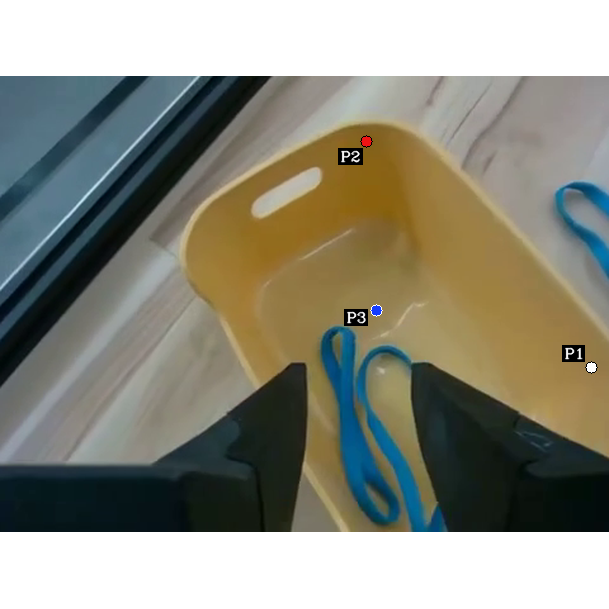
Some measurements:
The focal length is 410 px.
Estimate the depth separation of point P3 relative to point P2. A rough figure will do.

In this image, point P3 is behind point P2 by roughly 0.03 m.

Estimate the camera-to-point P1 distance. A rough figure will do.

The estimated depth of point P1 from the camera is 0.13 m.

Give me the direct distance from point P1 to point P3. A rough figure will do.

Straight-line distance, point P1 to point P3: 0.09 m.

